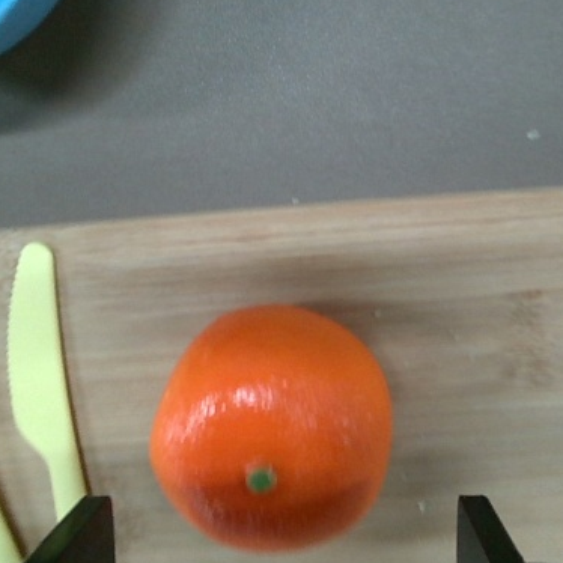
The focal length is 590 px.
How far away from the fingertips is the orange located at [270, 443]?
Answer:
roughly 2.4 cm
